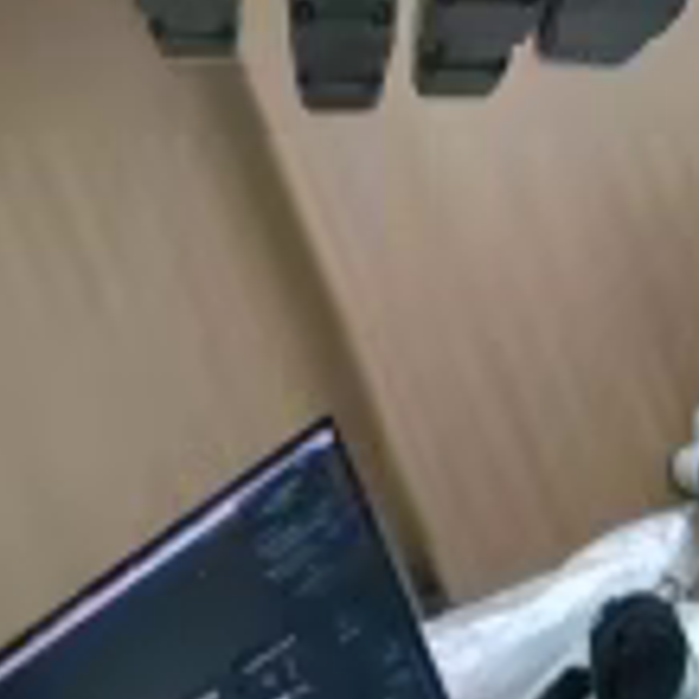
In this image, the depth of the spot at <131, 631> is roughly 1.00 meters.
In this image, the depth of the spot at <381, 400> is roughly 2.65 meters.
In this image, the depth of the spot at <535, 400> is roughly 2.74 meters.
